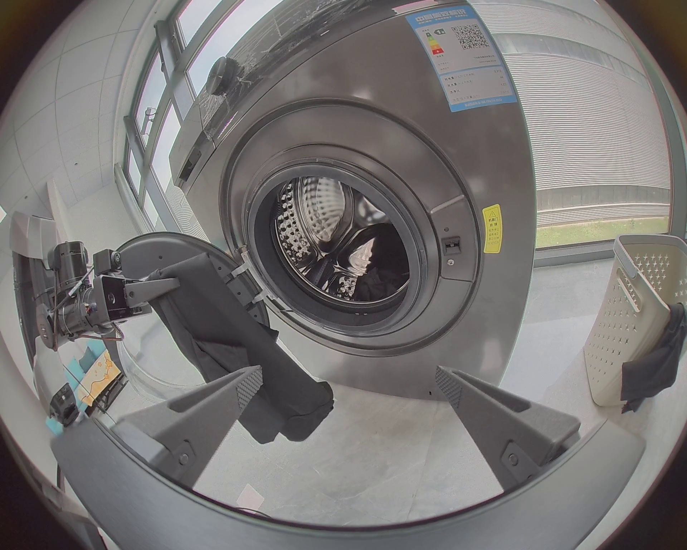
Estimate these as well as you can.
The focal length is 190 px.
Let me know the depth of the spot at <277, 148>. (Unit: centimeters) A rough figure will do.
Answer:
21 centimeters
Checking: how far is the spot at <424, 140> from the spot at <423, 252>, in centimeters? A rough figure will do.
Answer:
12 centimeters
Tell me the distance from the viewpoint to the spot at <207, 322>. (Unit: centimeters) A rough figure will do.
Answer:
20 centimeters
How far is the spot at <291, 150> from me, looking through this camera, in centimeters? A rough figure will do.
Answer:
21 centimeters
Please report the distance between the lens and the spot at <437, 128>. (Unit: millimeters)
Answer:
130 millimeters
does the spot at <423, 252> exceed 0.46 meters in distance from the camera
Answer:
no
